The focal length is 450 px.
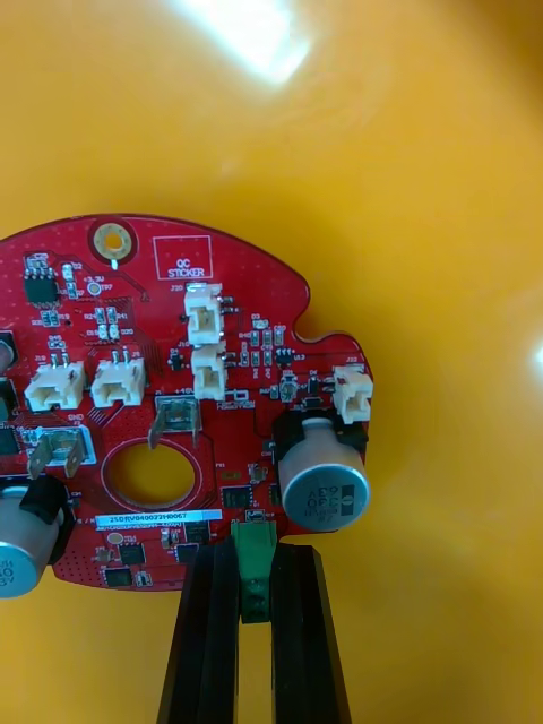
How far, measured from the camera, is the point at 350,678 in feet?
0.419

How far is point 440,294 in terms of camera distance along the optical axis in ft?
0.296

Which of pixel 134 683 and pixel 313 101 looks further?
pixel 134 683

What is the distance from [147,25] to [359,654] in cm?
15.8

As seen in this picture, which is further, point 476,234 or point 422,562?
point 422,562

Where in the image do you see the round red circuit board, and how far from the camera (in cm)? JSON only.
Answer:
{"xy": [146, 327], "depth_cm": 7.9}

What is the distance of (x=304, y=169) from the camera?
83 mm

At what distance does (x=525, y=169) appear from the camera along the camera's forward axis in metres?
0.082

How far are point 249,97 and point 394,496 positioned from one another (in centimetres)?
9.2

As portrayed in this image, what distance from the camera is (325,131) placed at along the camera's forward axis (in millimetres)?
81

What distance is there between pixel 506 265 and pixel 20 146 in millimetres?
97

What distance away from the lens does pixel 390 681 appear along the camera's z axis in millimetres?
128

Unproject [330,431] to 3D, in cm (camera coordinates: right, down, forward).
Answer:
(1.3, 1.5, 8.5)

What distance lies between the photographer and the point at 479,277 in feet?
0.292

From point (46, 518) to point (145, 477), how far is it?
0.79 inches

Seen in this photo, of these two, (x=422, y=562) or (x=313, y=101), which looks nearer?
(x=313, y=101)

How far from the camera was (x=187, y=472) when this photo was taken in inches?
3.82

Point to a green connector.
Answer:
(255, 534)

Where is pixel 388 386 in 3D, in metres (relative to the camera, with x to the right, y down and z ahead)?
(0.028, 0.008, 0.097)
